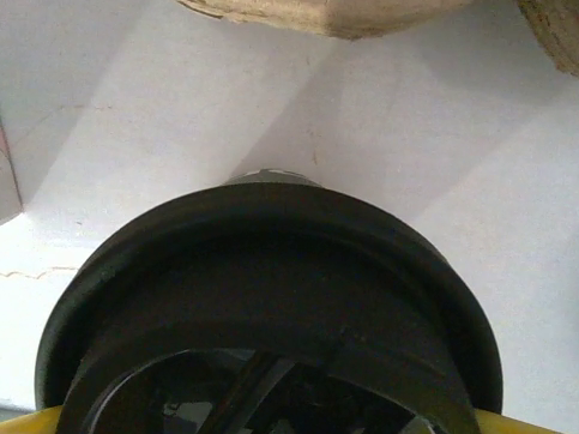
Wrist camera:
Q1. In the picture, do the jaws of the gripper sit to the left or to the right of the brown pulp carrier at column 329, row 4?
A1. left

Q2. The takeout coffee at column 269, row 369 doesn't move. Which direction in the frame, up or down, does the brown pulp carrier at column 329, row 4 have to travel to reach it?
A2. down

Q3. Quick check: if the gripper pushes 3 inches straight ahead, do the fingertips stop short of the brown pulp carrier at column 329, row 4? Reply YES or NO.
A3. NO

